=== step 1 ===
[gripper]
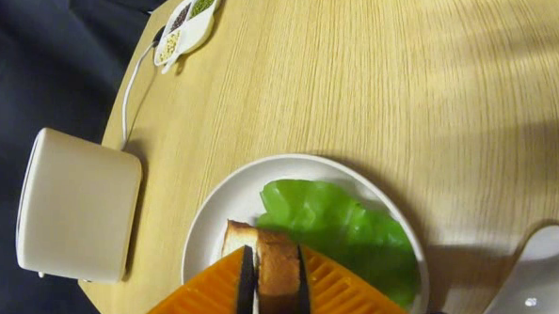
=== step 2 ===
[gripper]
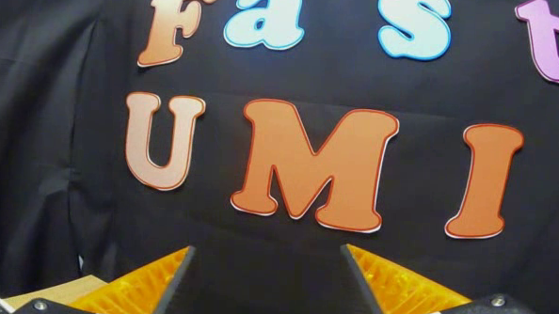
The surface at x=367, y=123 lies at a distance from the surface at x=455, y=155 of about 0.224 m.
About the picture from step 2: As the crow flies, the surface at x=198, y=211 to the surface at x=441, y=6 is 0.920 m.
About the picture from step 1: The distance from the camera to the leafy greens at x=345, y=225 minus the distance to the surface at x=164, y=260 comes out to -0.152 m.
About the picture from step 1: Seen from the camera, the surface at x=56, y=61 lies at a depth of 0.781 m.
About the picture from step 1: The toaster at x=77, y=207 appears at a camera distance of 0.317 m.
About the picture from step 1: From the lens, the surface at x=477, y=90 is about 0.157 m away.
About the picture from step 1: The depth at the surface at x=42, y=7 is 0.666 m.
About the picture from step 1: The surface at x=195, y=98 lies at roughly 0.373 m from the camera.
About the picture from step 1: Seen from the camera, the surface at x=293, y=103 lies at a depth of 0.258 m.
